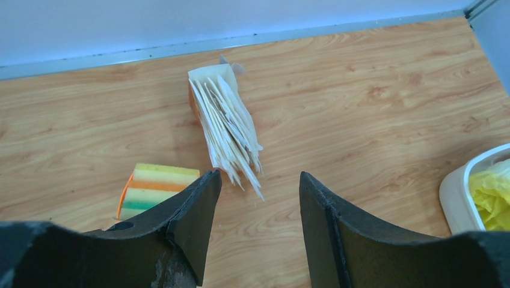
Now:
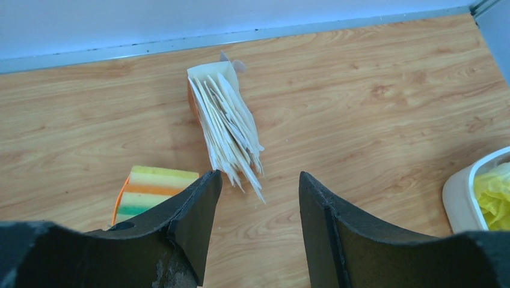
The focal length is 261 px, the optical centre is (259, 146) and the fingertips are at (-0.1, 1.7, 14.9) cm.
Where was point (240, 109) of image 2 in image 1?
[239, 109]
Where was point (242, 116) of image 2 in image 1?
[241, 116]
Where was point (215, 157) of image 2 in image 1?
[215, 155]
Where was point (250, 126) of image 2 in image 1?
[249, 126]
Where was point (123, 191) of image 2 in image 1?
[127, 187]
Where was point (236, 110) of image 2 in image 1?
[235, 111]
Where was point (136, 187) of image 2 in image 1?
[140, 183]
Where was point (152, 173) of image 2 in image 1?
[155, 170]
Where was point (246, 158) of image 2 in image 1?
[245, 157]
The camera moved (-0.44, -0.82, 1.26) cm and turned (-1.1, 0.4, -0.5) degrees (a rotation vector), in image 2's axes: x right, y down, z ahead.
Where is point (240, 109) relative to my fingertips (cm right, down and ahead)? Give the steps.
In image 1: (239, 109)
Lens distortion: small
With the camera's turn undone = (239, 109) rotated by (1.1, -0.4, 0.5) degrees = (237, 104)
Shift in y = 104 − 109 = -5 px, too small to triangulate
Depth by eye ≈ 34.2 cm
Right of the camera = (x − centre x) × depth / focal length = (240 − 259) × 34.2 / 261 = -2.5 cm
Down from the camera = (y − centre y) × depth / focal length = (109 − 146) × 34.2 / 261 = -4.8 cm
From the fingertips = (right, down, depth) − fingertips = (-2.5, -4.8, 34.2) − (-0.1, 1.7, 14.9) = (-2.4, -6.5, 19.3) cm
If I closed now, would that point be between the fingertips? no
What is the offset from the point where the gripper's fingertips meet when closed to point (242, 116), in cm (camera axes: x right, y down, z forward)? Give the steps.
In image 1: (241, 116)
Lens distortion: small
With the camera's turn undone = (241, 116) rotated by (1.1, -0.4, 0.5) degrees = (239, 111)
Shift in y = 111 − 116 = -5 px, too small to triangulate
Depth by eye ≈ 34.4 cm
Right of the camera = (x − centre x) × depth / focal length = (242 − 259) × 34.4 / 261 = -2.2 cm
Down from the camera = (y − centre y) × depth / focal length = (116 − 146) × 34.4 / 261 = -4.0 cm
From the fingertips = (right, down, depth) − fingertips = (-2.2, -4.0, 34.4) − (-0.1, 1.7, 14.9) = (-2.1, -5.7, 19.5) cm
If I closed now, would that point be between the fingertips? no
